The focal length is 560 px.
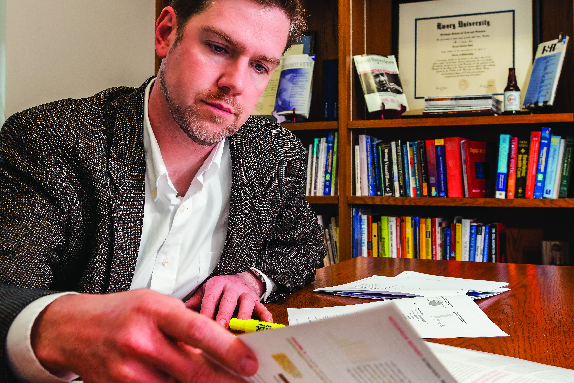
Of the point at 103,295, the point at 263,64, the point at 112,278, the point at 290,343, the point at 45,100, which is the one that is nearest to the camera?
the point at 290,343

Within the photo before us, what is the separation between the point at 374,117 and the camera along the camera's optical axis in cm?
262

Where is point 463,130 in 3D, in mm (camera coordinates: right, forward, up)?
(807, 2523, 278)

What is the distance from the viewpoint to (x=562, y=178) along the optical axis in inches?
84.9

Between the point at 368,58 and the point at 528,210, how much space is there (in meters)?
0.98

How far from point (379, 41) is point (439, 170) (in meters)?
0.74

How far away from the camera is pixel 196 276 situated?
1139mm

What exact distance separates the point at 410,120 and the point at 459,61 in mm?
403

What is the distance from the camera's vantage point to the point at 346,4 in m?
2.51

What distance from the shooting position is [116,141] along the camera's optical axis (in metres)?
0.99

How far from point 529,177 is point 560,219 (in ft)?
1.00

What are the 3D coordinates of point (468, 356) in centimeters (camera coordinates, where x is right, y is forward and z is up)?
(20, 63, -18)

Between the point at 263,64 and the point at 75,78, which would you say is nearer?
the point at 263,64

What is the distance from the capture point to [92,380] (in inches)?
19.3

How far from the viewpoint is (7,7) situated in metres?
2.16

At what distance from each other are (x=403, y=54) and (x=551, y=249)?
1101 millimetres

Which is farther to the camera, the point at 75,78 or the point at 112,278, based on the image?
the point at 75,78

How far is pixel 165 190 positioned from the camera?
1.08 metres

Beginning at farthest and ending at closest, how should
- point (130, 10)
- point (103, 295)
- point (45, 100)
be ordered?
point (130, 10), point (45, 100), point (103, 295)

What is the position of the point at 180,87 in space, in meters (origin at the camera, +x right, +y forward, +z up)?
(-0.20, 1.08, 0.20)

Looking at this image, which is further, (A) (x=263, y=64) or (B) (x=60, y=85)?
(B) (x=60, y=85)

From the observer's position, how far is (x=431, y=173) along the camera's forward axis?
2.40m

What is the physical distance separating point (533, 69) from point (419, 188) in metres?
0.69
